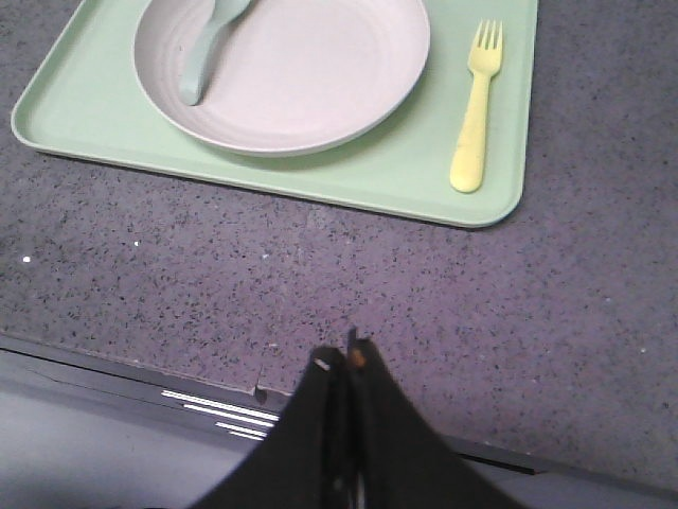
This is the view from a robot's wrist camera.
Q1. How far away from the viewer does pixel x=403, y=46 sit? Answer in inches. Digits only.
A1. 17

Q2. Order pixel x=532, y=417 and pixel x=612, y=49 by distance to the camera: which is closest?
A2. pixel x=532, y=417

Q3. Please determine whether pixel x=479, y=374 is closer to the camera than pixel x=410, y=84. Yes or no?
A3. Yes.

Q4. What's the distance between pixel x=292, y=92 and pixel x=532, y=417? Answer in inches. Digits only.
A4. 11

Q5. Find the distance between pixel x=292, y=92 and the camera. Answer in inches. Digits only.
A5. 16

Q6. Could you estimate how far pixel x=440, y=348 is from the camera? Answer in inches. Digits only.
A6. 12

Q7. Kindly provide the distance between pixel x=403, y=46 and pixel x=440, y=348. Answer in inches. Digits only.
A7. 10

